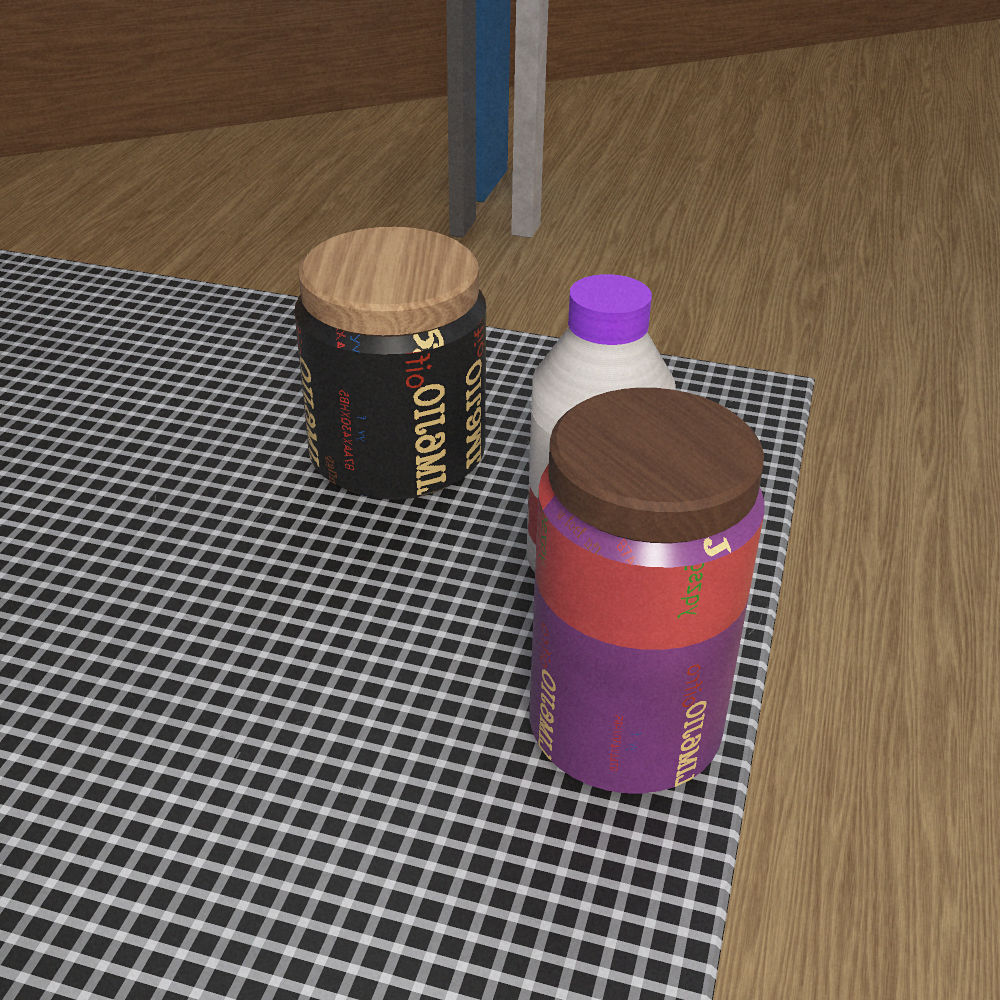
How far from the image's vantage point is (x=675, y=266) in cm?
251.8

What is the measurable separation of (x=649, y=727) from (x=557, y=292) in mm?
2089

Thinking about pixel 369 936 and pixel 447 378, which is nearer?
pixel 369 936

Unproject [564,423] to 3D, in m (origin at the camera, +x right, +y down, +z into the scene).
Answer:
(0.020, -0.023, 0.371)

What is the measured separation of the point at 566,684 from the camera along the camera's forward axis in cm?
39.3

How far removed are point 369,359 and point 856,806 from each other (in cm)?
111.9

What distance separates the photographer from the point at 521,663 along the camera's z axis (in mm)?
467

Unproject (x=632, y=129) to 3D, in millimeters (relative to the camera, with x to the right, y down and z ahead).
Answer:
(342, -957, 3131)

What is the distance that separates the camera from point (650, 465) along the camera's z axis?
35.5 centimetres

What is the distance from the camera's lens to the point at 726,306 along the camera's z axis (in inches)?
93.86

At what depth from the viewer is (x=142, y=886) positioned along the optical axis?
1.267ft

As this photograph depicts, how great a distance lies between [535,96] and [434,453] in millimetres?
2052

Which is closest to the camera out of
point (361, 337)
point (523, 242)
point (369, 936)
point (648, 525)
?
point (648, 525)

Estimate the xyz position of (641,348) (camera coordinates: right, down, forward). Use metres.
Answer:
(0.052, -0.056, 0.447)

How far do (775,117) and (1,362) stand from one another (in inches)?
114.87

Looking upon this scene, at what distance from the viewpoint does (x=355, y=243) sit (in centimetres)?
53.0

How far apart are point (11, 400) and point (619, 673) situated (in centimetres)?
38.0

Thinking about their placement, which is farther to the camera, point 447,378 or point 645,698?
point 447,378

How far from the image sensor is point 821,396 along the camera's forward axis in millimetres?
2128

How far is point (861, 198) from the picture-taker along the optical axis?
2.805 metres

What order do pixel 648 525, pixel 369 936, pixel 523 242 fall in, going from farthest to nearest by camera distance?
pixel 523 242, pixel 369 936, pixel 648 525

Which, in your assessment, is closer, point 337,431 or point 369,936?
point 369,936

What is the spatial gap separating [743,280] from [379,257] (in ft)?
6.749
